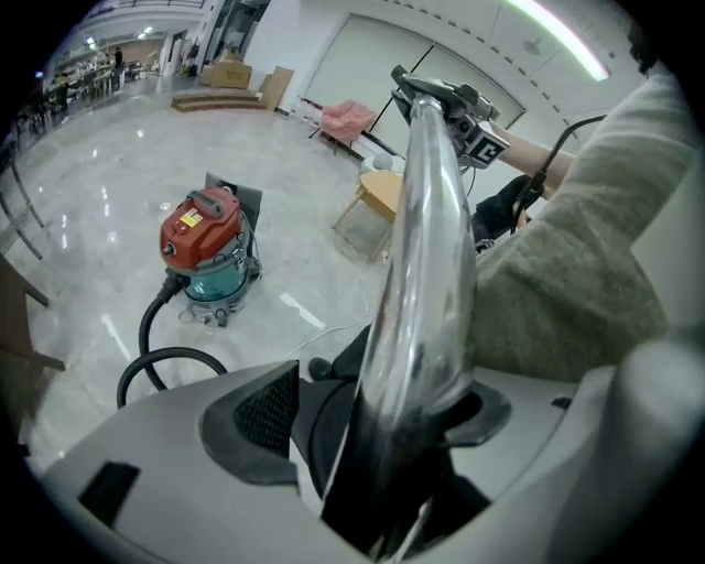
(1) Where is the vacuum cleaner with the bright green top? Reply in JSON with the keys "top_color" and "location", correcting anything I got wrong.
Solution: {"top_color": "red, not green", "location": "on the floor, left of centre"}
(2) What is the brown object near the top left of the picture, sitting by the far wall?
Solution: It is a cardboard box.
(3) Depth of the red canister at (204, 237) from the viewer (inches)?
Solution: Depth: 14.6 inches.
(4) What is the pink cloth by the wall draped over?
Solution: A chair.
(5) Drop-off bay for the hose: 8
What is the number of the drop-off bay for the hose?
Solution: The hose goes to drop-off bay 8.
